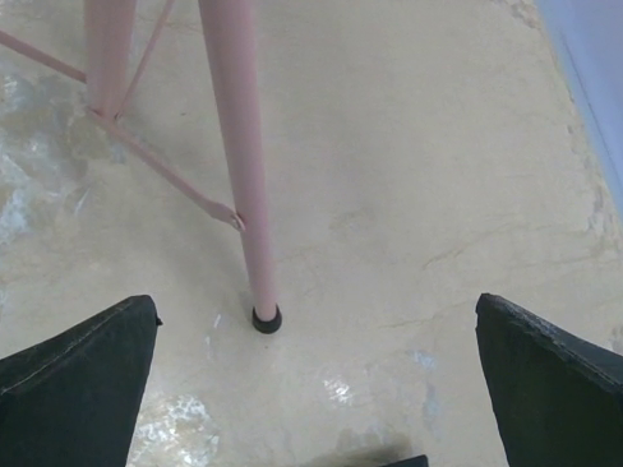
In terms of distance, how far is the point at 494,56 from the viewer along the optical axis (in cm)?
47.5

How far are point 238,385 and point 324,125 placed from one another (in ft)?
0.639

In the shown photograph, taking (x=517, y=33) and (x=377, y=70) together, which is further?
(x=517, y=33)

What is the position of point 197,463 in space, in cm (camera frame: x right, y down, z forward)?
(-7.3, 14.8, 35.4)

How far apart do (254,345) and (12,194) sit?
0.581ft

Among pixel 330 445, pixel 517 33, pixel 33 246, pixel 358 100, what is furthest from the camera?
pixel 517 33

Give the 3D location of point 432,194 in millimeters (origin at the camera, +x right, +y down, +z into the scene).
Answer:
(95, -31, 438)

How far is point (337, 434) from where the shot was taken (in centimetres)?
39.0

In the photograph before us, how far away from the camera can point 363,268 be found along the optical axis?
16.16 inches

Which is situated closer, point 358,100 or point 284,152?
point 284,152

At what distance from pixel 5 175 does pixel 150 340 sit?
0.798 ft

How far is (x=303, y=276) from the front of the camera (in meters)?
0.392

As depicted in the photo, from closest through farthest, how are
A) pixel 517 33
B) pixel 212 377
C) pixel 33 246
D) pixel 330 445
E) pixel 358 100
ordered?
pixel 33 246 < pixel 212 377 < pixel 330 445 < pixel 358 100 < pixel 517 33

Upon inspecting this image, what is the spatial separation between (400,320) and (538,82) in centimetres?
25.3

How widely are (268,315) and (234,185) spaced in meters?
0.157

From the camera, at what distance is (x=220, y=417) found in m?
0.362

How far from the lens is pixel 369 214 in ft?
1.367

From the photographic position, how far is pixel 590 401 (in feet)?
0.281

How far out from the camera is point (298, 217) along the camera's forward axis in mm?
396

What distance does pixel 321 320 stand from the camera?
394 millimetres

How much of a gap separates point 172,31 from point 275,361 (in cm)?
23.5

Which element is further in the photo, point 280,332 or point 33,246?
point 280,332

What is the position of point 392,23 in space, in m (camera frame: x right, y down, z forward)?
(0.064, -0.167, 0.440)
